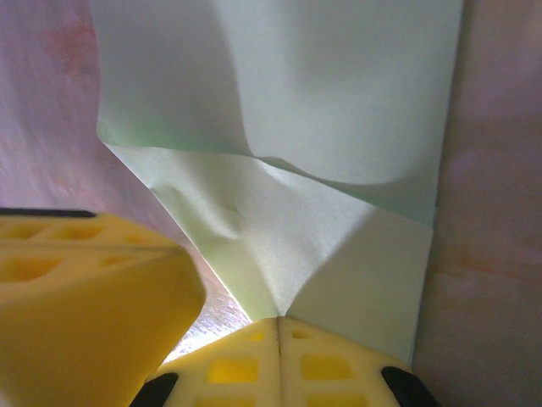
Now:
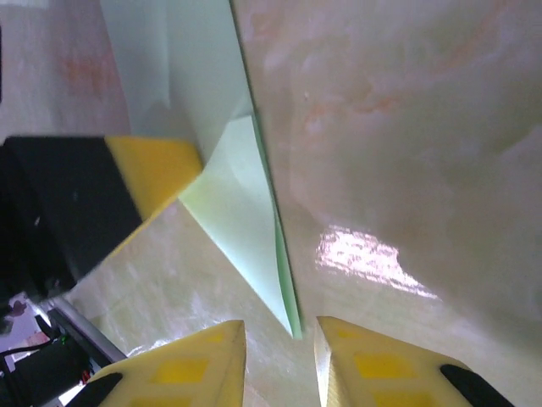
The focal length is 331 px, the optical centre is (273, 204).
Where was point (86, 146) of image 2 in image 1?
moved
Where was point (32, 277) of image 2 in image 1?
moved
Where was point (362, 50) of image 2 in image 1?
out of view
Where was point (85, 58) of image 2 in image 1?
[43, 68]
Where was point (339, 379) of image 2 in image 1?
on the gripper
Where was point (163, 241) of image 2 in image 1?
hidden
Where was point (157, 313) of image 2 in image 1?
hidden
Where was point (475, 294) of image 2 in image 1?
out of view
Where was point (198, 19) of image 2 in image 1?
[207, 33]
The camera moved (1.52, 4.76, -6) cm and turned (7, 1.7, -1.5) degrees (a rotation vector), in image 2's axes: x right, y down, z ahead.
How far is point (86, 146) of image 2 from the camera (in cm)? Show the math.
Match in image 1: it moved, so can't triangulate
Estimated depth ≈ 12.2 cm
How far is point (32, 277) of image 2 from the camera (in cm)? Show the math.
Match in image 1: it moved, so can't triangulate
Estimated depth ≈ 12.8 cm
